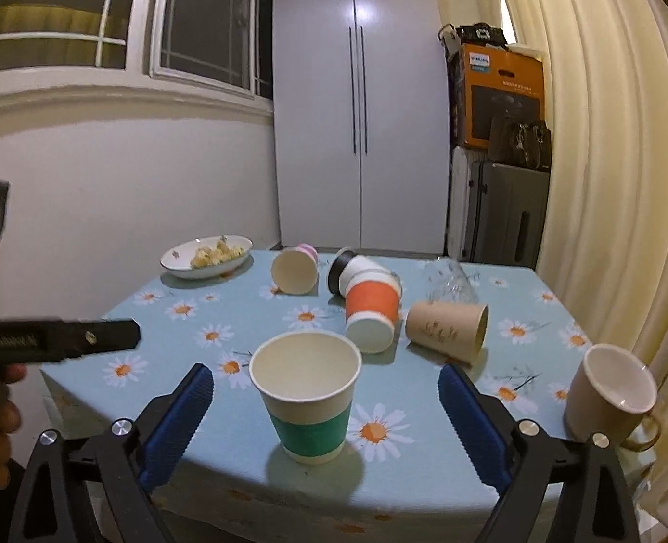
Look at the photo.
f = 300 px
How far off is the point at [350, 58] from whoever took this picture? Give it in mm. Number only. 1353
How far off is the point at [292, 63] from whoever took this picture? Give it in mm. Number only. 1420
How far off is the point at [96, 168] from whoever took this picture? Give it in mm. Number only. 564
How far off is the point at [121, 193] from whoever took this picture? Give it in mm. Number only. 671
How far off is the point at [167, 222] from whoever took this picture? Give it in mm. Number only. 894
